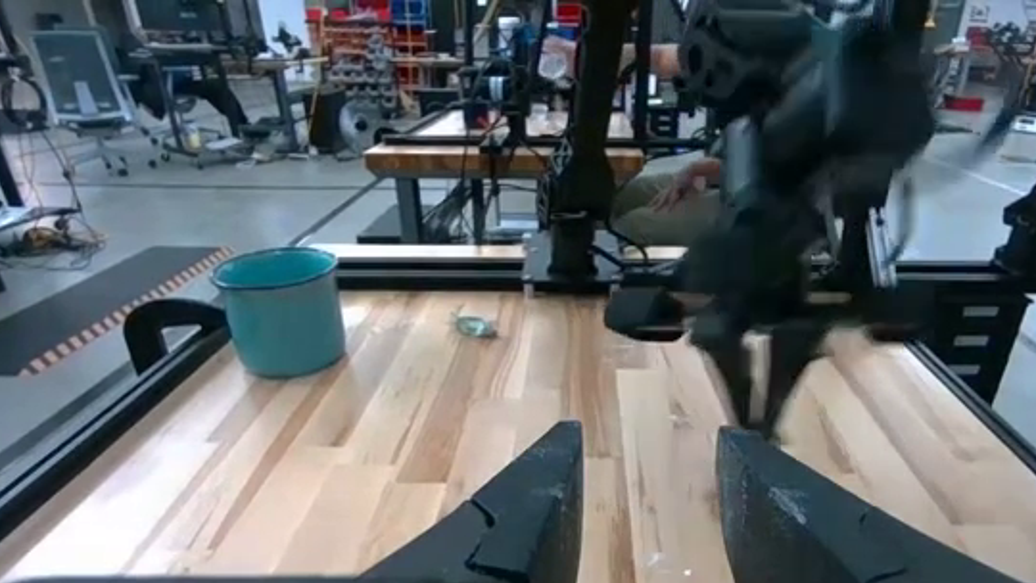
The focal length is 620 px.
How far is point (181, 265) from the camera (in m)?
3.393
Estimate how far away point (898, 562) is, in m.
0.062
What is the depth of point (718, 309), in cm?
36.4
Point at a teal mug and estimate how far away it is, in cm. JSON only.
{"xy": [258, 300], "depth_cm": 54.7}
